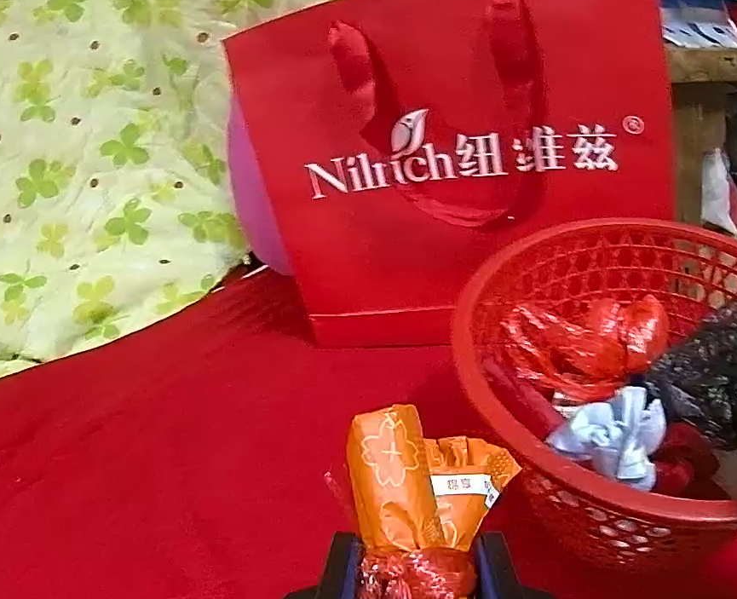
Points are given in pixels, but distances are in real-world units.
How far are point (66, 521) and point (389, 496) from each other? Reply in plain English.
I get 53.1 centimetres.

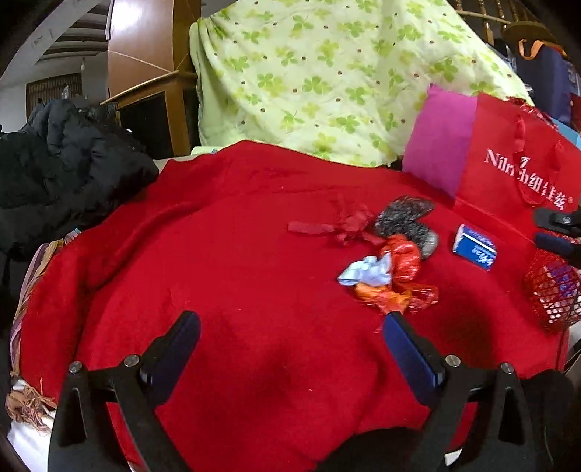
How far are point (349, 287) and point (332, 212) from each other? Reply in plain English.
I get 21.7 centimetres.

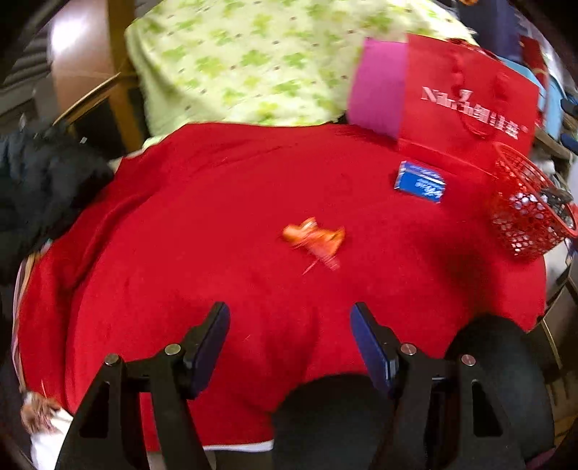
How far are point (357, 136) and point (395, 225) from each other? Reply in plain English.
I get 42.7 centimetres.

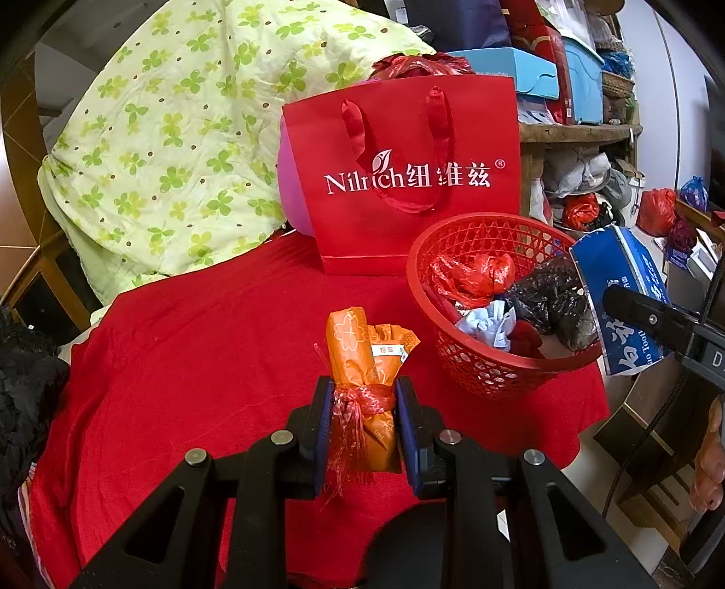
How far are point (299, 245) and point (230, 449) from each other? Reply in plain English.
I get 53.9 centimetres.

